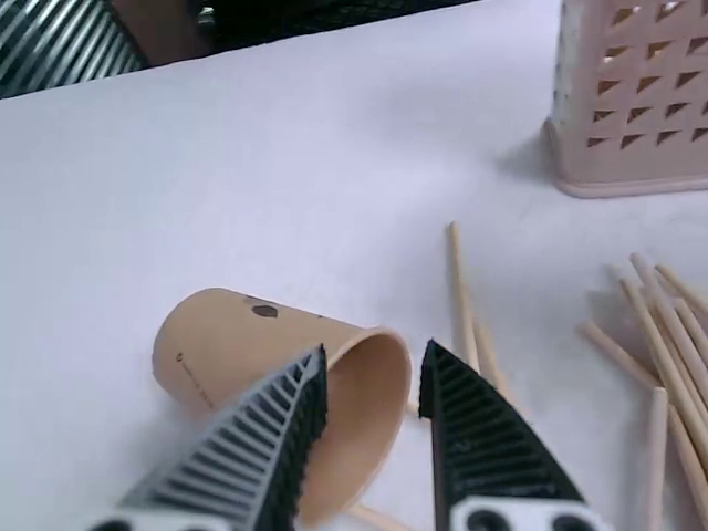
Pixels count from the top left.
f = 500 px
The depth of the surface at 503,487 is 85 millimetres.
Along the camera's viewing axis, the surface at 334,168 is 292 millimetres out.
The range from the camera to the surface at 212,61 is 397 millimetres.
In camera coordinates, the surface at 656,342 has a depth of 192 millimetres.
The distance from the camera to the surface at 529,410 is 192 millimetres.
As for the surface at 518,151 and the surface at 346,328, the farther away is the surface at 518,151.
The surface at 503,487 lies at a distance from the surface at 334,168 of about 228 millimetres.
